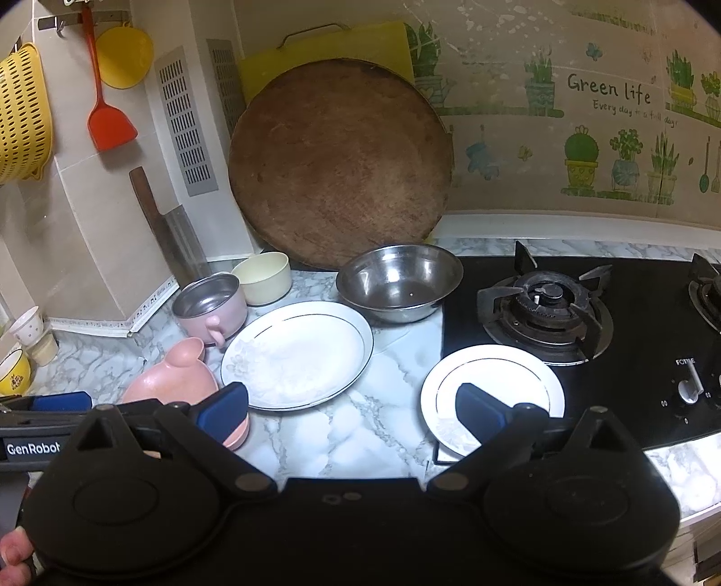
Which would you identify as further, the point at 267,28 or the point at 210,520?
the point at 267,28

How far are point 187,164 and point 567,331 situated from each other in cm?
70.3

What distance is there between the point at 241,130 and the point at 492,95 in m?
0.45

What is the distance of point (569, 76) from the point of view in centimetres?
41.7

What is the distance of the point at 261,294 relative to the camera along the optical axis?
22.44 inches

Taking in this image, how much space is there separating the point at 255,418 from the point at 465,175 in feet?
1.85

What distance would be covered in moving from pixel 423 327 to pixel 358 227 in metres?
0.22

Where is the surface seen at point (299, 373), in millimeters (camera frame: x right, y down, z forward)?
(-69, 86, 426)

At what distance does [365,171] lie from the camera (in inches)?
20.06

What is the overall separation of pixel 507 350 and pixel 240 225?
521mm

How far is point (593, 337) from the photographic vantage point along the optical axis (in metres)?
0.32

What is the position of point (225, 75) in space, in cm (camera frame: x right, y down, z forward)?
(-24.3, -44.1, 49.6)

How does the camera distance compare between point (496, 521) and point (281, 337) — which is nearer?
point (496, 521)

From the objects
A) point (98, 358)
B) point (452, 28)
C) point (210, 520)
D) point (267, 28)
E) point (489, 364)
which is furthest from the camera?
point (98, 358)

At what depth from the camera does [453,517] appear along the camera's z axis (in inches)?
1.86

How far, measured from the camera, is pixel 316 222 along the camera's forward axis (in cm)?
58.3

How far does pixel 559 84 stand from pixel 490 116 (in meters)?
0.16

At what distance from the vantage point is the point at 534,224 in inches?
24.03

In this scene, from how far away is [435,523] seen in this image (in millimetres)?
46

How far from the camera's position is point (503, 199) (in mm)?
610

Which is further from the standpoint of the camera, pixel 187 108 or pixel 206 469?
pixel 187 108

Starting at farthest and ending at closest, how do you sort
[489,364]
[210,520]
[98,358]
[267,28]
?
[98,358] → [267,28] → [489,364] → [210,520]

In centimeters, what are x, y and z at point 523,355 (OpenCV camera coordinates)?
(20.1, 5.9, 35.7)
